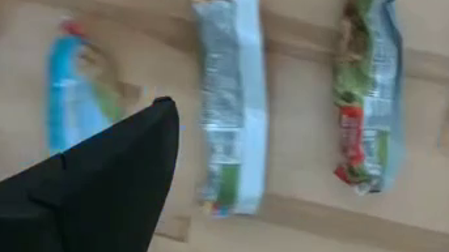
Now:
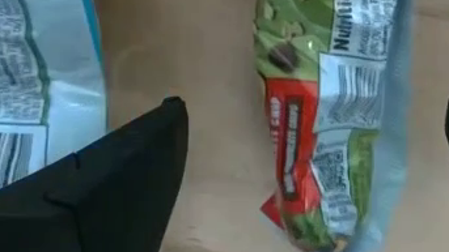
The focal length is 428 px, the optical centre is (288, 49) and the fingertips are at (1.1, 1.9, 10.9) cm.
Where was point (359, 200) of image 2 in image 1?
[381, 162]
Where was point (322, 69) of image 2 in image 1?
[364, 103]
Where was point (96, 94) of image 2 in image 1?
[262, 113]
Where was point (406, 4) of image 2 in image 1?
[400, 73]
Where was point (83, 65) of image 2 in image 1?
[259, 101]
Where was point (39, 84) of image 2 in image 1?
[239, 109]
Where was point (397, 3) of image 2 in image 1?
[396, 73]
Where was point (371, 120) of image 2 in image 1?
[385, 126]
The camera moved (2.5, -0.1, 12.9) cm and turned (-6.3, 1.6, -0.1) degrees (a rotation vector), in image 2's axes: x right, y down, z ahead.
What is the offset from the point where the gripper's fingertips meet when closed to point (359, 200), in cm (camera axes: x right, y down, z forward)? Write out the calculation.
Match in image 1: (381, 162)
Lens distortion: small
Corrected for the turn = (381, 162) rotated by (6.3, -1.6, 0.1) degrees = (366, 113)
Shift in y = 113 - 200 = -87 px
Pixels from centre = 113 - 49 = 64 px
Depth = (focal length * move down - pixels from centre * move ahead) / shift = (428 * (-0.1) - 64 * 12.9) / (-87) = (-42.8 - 825.6) / (-87) = -868.4 / (-87) = 10.0 cm
Right of the camera = (x - centre x) * depth / focal length = (359 - 288) * 10.0 / 428 = 1.7 cm
Down from the camera = (y - centre y) * depth / focal length = (200 - 49) * 10.0 / 428 = 3.5 cm
From the fingertips = (right, down, depth) - fingertips = (1.7, 3.5, 10.0) - (1.1, 1.9, 10.9) = (0.6, 1.6, -0.9) cm
Would the fingertips close on that exact spot? maybe
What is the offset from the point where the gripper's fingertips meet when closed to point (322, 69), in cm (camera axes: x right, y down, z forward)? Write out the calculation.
Match in image 1: (364, 103)
Lens distortion: small
Corrected for the turn = (364, 103) rotated by (6.3, -1.6, 0.1) degrees = (351, 56)
Shift in x = 351 - 322 = 29 px
Pixels from centre = 351 - 288 = 63 px
Depth = (focal length * move right - pixels from centre * move ahead) / shift = (428 * 2.5 - 63 * 12.9) / 29 = (1070 - 812.7) / 29 = 257.3 / 29 = 8.9 cm
Right of the camera = (x - centre x) * depth / focal length = (322 - 288) * 8.9 / 428 = 0.7 cm
Down from the camera = (y - centre y) * depth / focal length = (69 - 49) * 8.9 / 428 = 0.4 cm
From the fingertips = (right, down, depth) - fingertips = (0.7, 0.4, 8.9) - (1.1, 1.9, 10.9) = (-0.4, -1.5, -2.0) cm
Would the fingertips close on that exact spot? no
